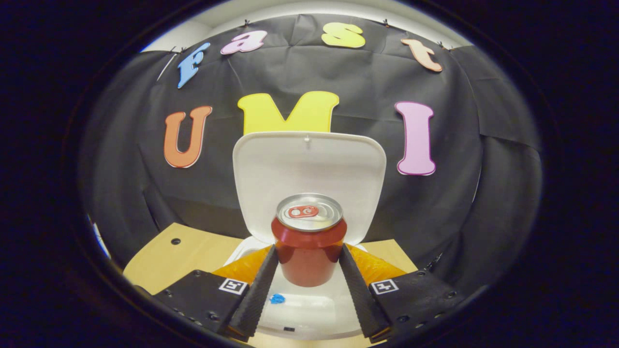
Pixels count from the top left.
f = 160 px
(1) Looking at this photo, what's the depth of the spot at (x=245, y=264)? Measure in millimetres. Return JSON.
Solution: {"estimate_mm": 94}
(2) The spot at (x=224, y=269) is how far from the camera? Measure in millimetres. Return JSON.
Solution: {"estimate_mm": 80}
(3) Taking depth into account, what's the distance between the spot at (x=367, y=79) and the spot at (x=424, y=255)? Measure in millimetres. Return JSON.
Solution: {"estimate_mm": 984}
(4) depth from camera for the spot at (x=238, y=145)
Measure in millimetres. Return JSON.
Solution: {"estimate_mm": 176}
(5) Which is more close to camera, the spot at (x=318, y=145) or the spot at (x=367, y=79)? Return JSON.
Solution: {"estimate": "spot at (x=318, y=145)"}
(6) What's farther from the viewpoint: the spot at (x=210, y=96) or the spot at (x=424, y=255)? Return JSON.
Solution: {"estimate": "spot at (x=424, y=255)"}
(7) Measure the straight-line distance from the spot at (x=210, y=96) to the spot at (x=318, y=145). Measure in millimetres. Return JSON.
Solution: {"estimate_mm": 614}
